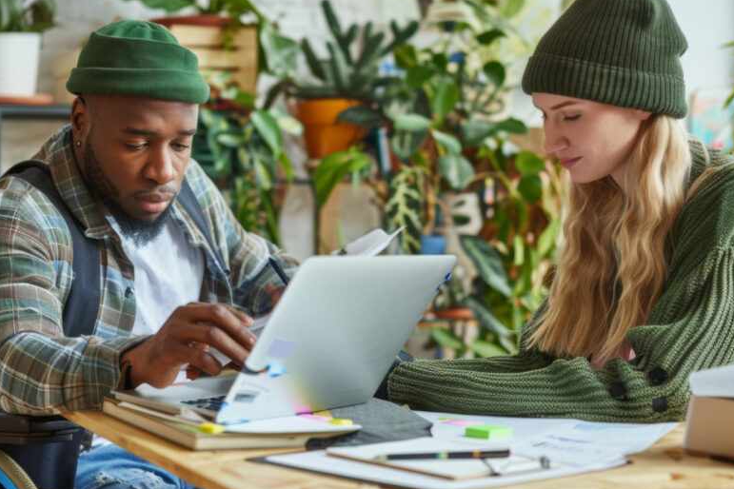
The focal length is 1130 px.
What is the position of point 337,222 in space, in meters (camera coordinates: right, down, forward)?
(-0.11, -0.08, 4.04)

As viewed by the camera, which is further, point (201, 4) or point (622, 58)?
point (201, 4)

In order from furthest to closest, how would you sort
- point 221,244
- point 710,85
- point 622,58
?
1. point 710,85
2. point 221,244
3. point 622,58

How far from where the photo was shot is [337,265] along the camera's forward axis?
1.18 meters

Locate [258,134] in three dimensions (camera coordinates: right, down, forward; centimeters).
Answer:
(-36, -36, 370)

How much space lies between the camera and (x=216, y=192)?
7.20 feet

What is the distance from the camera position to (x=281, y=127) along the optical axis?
3.71 m

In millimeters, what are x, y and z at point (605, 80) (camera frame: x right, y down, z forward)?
(345, -238, 1644)

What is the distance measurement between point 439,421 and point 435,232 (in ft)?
8.46

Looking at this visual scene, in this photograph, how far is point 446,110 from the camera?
146 inches

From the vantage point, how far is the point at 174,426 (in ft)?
3.98

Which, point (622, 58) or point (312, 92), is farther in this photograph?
point (312, 92)

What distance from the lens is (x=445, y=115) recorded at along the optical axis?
3.74 metres

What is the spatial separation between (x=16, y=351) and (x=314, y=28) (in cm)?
281

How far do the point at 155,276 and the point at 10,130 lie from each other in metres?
2.00

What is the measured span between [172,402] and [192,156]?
2449 mm

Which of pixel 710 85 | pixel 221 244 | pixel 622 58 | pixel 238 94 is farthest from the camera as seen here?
pixel 710 85

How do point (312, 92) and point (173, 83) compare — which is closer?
point (173, 83)

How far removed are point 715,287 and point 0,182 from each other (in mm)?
1099

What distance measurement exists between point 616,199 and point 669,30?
282 mm

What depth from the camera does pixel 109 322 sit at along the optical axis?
6.02 feet

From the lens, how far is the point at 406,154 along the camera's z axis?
3.83 m

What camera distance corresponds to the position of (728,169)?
1608mm
